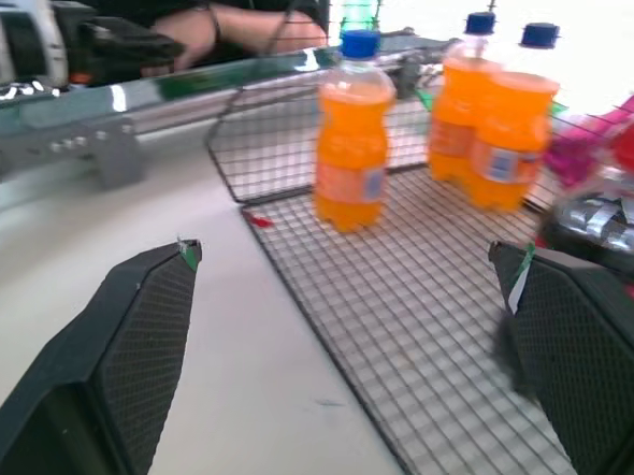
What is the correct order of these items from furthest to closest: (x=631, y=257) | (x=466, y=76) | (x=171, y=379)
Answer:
(x=466, y=76) → (x=631, y=257) → (x=171, y=379)

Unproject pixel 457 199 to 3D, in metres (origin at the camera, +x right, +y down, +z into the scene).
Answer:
(0.136, -0.037, 0.413)

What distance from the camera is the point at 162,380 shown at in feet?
0.247

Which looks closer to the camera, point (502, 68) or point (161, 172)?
point (502, 68)

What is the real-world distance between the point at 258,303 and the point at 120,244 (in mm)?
139

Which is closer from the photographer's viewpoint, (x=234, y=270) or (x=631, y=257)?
(x=631, y=257)

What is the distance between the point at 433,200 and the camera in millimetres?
410

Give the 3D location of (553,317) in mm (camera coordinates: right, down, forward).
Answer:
(43, 14, 77)

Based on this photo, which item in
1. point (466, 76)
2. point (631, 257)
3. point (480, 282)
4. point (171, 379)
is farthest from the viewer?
point (466, 76)

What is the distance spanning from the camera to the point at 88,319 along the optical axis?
0.210 ft

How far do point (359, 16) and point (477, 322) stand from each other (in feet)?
0.901

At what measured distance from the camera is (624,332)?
0.203 ft

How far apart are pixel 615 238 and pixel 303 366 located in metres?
0.173

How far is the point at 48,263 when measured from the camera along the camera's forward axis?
12.79 inches

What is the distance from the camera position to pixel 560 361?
75 millimetres

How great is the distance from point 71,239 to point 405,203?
0.979ft

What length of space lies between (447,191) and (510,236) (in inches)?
3.26

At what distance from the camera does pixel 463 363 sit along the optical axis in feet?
0.850

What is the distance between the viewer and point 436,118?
41.5 cm

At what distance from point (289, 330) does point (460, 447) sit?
11.8 centimetres

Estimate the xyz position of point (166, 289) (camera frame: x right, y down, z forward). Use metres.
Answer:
(-0.028, 0.010, 0.079)

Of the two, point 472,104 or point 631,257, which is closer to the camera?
point 631,257

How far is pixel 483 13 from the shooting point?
37.9cm
